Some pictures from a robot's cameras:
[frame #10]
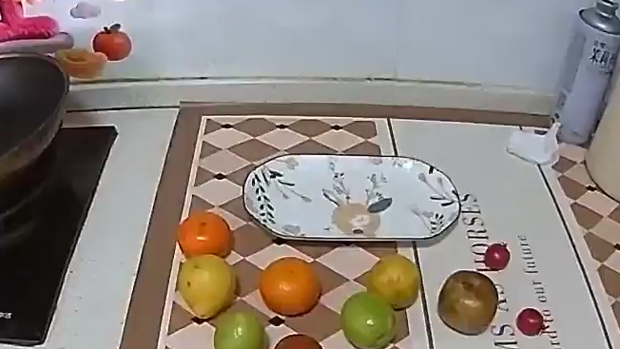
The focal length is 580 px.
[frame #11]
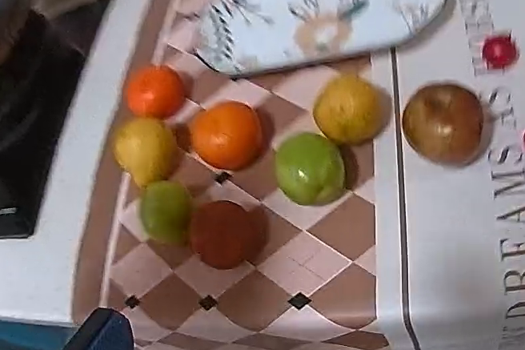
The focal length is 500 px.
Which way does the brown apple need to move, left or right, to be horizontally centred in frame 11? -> left
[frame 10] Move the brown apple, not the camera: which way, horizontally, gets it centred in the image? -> left
